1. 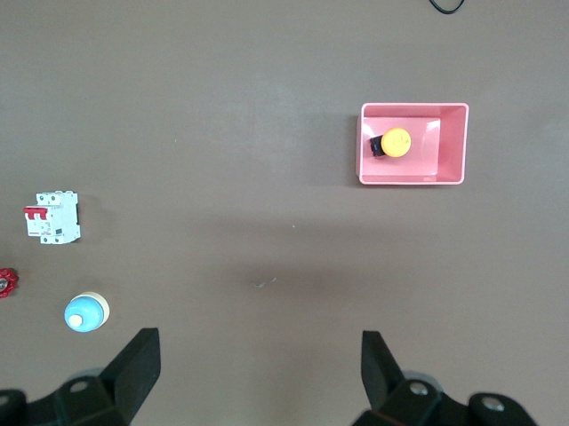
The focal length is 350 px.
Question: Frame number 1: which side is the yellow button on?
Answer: Right

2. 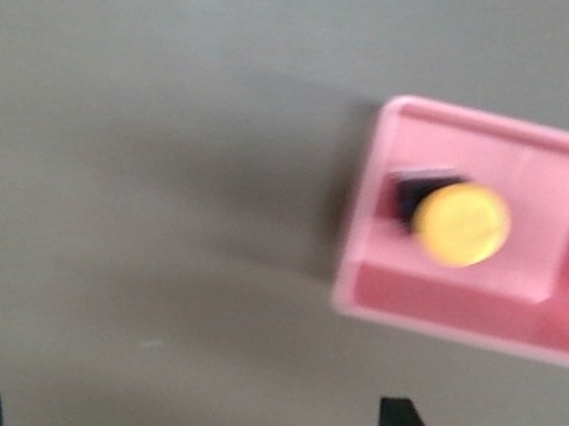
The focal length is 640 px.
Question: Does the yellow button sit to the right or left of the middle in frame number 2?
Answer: Right

